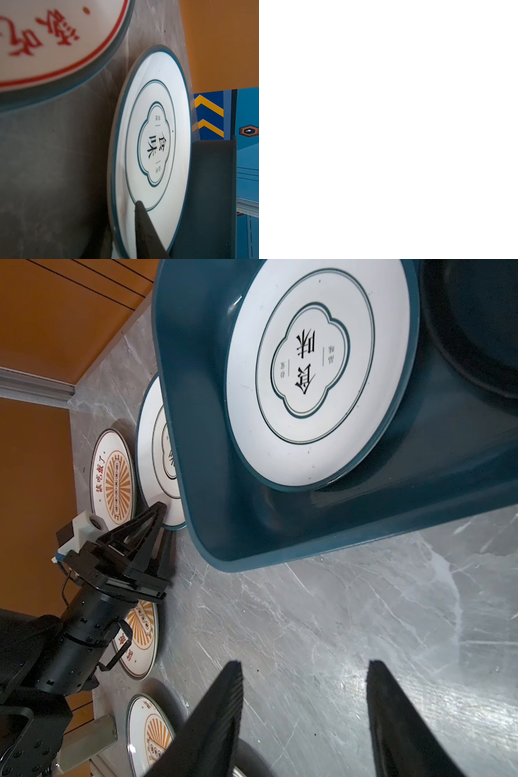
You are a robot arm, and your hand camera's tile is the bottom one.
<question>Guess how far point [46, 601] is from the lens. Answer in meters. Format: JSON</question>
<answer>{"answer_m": 0.683}</answer>
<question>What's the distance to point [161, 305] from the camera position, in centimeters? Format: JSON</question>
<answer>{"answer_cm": 25.3}</answer>
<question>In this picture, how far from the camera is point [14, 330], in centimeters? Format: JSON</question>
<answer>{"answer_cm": 54.9}</answer>
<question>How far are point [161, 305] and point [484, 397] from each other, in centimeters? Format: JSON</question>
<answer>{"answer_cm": 25.3}</answer>
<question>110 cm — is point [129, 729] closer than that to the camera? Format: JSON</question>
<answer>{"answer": true}</answer>
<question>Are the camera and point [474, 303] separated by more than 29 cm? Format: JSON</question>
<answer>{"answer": false}</answer>
